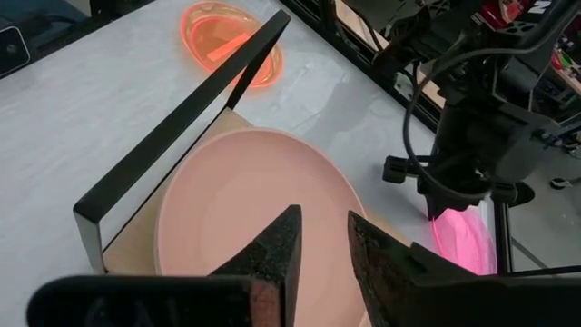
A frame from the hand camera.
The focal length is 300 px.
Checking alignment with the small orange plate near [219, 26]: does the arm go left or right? The answer is left.
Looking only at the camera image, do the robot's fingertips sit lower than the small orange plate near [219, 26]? Yes.
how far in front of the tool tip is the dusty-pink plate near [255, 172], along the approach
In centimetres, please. 15.5 centimetres.
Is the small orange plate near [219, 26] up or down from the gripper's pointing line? Go up.
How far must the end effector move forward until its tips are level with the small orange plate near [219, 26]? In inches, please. 15.1 inches along the approach axis.
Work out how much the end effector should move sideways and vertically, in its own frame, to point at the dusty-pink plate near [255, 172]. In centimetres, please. Move 4.3 centimetres to the left and 4.4 centimetres down.
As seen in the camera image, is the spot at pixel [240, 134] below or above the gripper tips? In the camera image, the spot at pixel [240, 134] is above the gripper tips.
